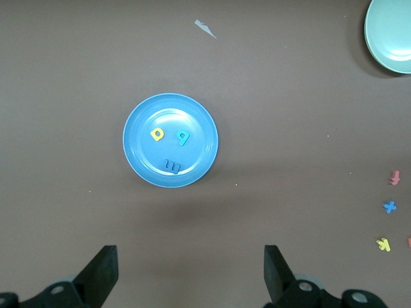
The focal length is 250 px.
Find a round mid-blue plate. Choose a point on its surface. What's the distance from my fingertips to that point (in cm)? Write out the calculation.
Where the fingertips would meet: pixel (191, 250), depth: about 16.4 cm
Round mid-blue plate: pixel (138, 157), depth: about 53.0 cm
Forward = object depth - fingertip depth = 53.0 - 16.4 = 36.6 cm
Right of the fingertips: about -13.7 cm
Down from the fingertips: about -6.1 cm
Distance = sqrt(forward^2 + right^2 + down^2) = sqrt(36.6^2 + (-13.7)^2 + (-6.1)^2) = 39.6 cm
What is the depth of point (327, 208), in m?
0.57
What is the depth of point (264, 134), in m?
0.55
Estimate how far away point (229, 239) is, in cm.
57.6
